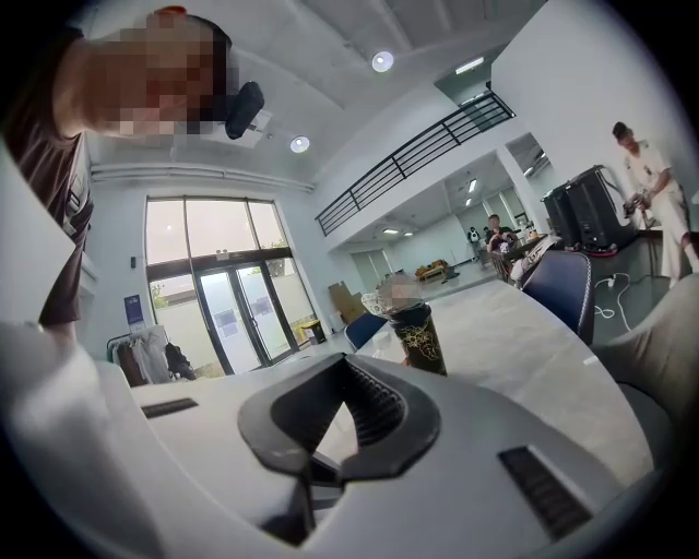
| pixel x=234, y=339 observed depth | 3.0 m |
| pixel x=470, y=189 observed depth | 4.2 m |
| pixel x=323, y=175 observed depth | 5.2 m |
